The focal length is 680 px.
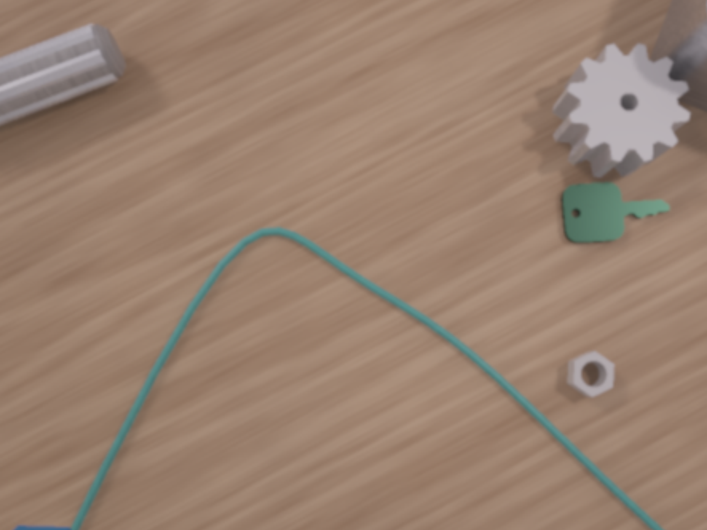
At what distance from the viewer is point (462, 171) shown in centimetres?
29.2

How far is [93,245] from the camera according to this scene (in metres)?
0.289

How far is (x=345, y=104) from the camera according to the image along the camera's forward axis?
0.297 metres

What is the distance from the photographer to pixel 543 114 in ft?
0.969

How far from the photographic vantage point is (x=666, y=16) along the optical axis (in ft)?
0.984

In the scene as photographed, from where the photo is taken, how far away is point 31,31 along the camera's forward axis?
0.303 meters

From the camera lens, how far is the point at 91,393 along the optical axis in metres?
0.279

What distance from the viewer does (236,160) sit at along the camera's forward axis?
0.294 meters

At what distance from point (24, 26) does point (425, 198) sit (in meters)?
0.188

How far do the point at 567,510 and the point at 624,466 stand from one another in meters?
0.030

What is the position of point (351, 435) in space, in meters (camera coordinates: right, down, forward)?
(-0.001, 0.070, 0.275)

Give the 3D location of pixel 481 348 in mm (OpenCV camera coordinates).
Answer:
(53, 35, 280)

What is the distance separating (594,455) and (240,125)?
20.4cm
